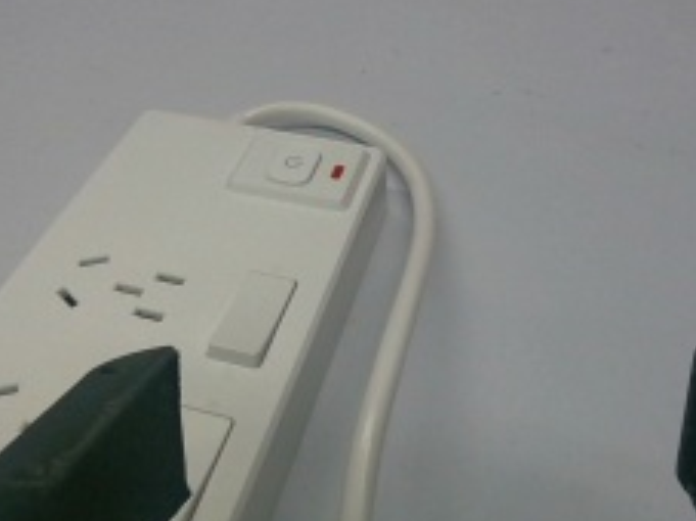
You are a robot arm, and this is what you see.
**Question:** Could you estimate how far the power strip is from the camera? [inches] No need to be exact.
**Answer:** around 7 inches

